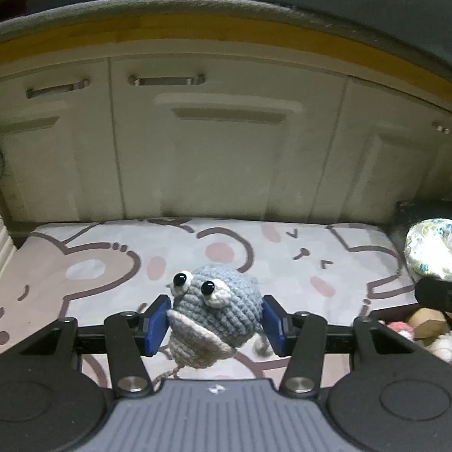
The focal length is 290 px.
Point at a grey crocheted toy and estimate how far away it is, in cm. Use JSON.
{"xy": [217, 307], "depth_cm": 12.6}
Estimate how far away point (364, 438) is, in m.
0.040
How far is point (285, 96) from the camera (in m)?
0.377
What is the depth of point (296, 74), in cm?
35.2
